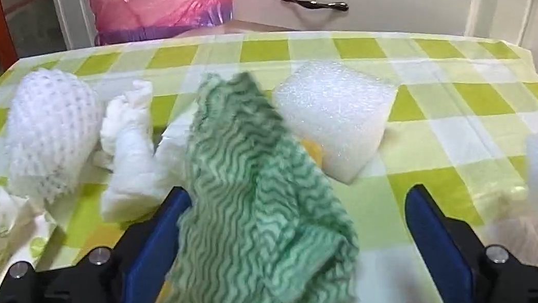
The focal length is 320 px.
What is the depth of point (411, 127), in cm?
25.5
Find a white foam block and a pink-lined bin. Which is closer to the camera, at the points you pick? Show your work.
White foam block: at (331, 112), depth ≈ 19.3 cm
Pink-lined bin: at (161, 5), depth ≈ 39.4 cm
Comparison: 19.3 < 39.4
Closer to the camera: white foam block
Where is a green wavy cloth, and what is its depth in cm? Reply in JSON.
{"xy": [269, 233], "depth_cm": 12.2}
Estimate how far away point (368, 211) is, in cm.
18.9
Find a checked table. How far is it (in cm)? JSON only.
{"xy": [455, 97], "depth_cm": 29.3}
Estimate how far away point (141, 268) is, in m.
0.068
